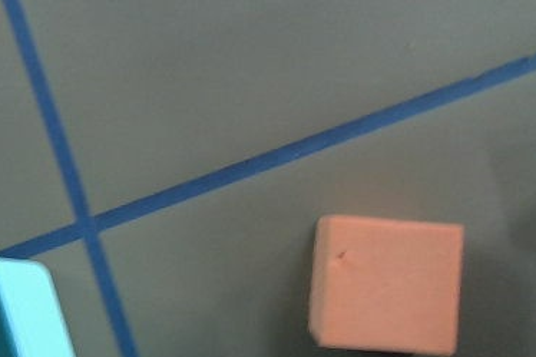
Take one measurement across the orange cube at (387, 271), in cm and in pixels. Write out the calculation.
True size ~ 6.2 cm
Opposite edges: (381, 350), (391, 220)
Size in pixels = sqrt((391 - 381)**2 + (350 - 220)**2) = 130 px
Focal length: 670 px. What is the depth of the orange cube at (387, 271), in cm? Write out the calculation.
Depth = focal length * true size / size in pixels = 670 * 6.2 / 130 = 32.0 cm
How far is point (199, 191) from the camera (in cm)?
38.4
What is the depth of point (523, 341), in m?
0.371
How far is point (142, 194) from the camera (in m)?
0.385
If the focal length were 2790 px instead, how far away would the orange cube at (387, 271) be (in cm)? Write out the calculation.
Depth = focal length * true size / size in pixels = 2790 * 6.2 / 130 = 133.1 cm
